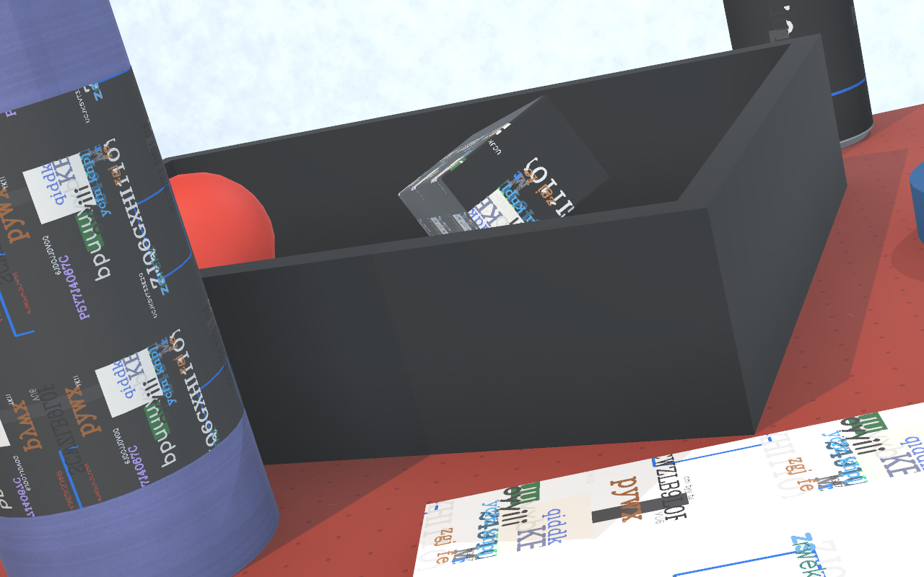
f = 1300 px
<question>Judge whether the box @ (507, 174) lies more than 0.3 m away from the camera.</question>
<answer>Yes.</answer>
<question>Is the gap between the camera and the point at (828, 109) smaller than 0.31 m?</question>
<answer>No.</answer>
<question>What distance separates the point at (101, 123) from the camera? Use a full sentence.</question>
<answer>Judging by eye, the point at (101, 123) is 0.370 m from the camera.</answer>
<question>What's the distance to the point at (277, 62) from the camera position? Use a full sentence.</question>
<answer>In camera coordinates, the point at (277, 62) has a depth of 3.352 m.</answer>
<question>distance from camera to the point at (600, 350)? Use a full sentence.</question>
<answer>The point at (600, 350) has a depth from the camera of 0.415 m.</answer>
